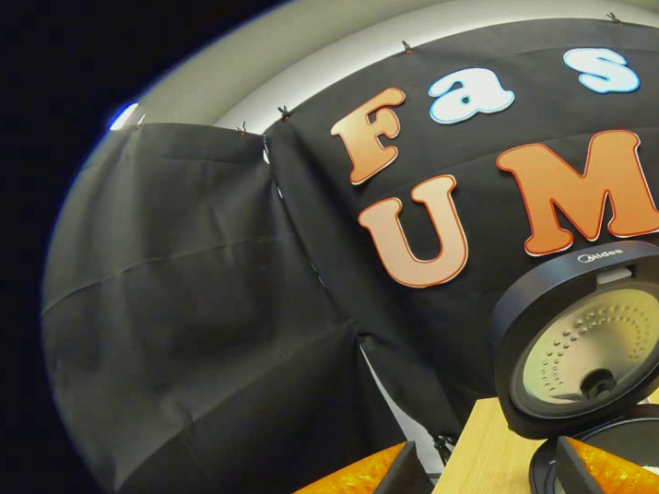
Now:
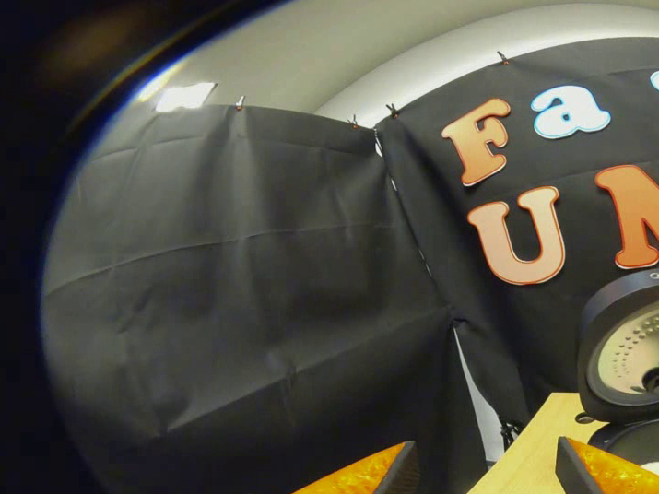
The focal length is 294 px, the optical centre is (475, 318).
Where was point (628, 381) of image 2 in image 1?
[562, 391]
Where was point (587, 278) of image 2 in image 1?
[496, 271]
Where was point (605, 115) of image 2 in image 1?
[508, 95]
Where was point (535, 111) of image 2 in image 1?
[431, 97]
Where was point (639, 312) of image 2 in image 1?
[570, 309]
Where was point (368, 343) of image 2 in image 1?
[265, 374]
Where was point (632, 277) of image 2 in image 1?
[552, 265]
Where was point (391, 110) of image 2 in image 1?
[282, 112]
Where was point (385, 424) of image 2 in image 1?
[305, 459]
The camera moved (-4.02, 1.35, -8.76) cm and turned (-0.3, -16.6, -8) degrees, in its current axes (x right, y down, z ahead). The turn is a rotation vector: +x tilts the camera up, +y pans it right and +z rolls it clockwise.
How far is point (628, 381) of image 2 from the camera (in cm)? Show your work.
In image 1: (562, 391)
Lens distortion: too large to triangulate
Estimated depth ≈ 36.4 cm
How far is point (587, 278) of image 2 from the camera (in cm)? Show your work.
In image 1: (496, 271)
Lens distortion: too large to triangulate
Estimated depth ≈ 77.4 cm
